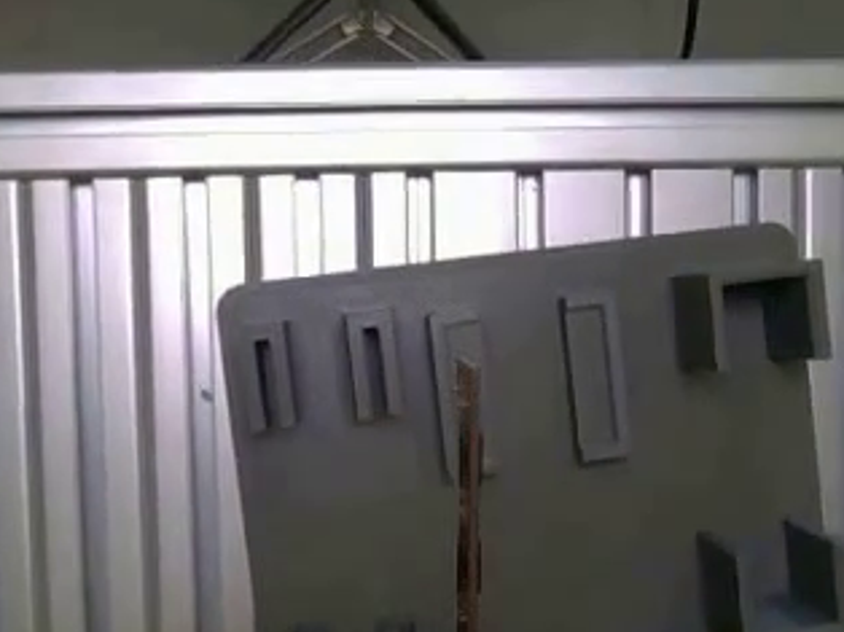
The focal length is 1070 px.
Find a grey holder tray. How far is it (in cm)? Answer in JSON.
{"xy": [657, 549], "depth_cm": 38.1}
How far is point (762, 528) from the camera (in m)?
0.382
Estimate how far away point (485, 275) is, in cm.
37.3
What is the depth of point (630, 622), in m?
0.382
